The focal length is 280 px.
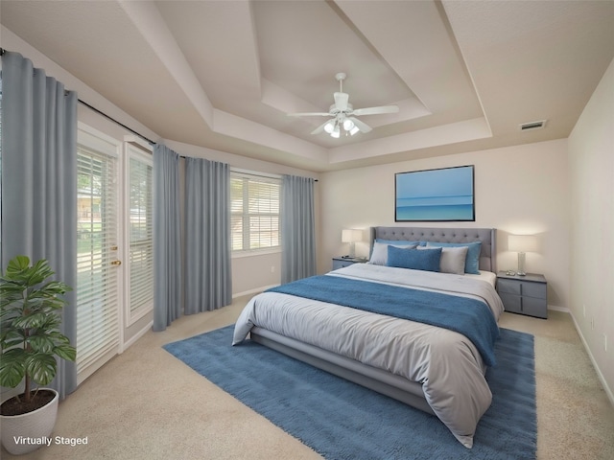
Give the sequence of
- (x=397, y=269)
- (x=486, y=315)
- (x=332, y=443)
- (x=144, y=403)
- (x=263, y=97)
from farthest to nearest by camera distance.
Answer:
(x=397, y=269) → (x=263, y=97) → (x=486, y=315) → (x=144, y=403) → (x=332, y=443)

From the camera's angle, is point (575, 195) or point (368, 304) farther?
point (575, 195)

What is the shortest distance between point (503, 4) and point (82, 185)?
319 cm

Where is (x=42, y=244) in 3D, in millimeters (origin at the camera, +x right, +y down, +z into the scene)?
(-1743, 98, 1873)

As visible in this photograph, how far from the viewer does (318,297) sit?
2.76 meters

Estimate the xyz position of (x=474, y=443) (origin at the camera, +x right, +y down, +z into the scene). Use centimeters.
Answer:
(99, 126, 168)

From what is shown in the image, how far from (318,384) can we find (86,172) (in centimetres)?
266

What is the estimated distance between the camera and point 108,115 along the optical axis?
2.67 meters

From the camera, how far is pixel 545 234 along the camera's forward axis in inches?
157

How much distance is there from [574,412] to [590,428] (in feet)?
0.50

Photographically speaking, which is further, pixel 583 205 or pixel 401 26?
pixel 583 205

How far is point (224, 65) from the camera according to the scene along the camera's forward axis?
2.58m

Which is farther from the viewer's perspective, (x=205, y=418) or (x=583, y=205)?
(x=583, y=205)

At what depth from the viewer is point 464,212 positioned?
14.8ft

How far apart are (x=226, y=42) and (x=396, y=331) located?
2574 mm

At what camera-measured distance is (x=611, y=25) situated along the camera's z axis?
165cm

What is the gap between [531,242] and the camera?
3.81 metres

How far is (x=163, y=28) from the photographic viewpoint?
2027 millimetres

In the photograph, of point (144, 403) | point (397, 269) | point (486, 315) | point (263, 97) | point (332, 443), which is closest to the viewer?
point (332, 443)

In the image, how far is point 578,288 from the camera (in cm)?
316

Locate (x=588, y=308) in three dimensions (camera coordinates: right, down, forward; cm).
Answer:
(269, 75, 271)

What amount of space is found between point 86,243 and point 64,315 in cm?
66

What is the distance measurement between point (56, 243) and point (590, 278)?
4431mm
